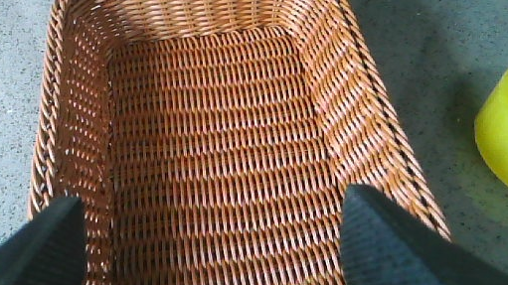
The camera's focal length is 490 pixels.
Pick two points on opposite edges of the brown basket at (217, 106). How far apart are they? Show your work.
True size ≈ 24.5 cm
Edge pixels: (35, 154), (412, 154)
Size in the image = 412 - 35 = 377 px
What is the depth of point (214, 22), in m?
0.454
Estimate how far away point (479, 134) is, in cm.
38.7
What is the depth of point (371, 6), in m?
0.493
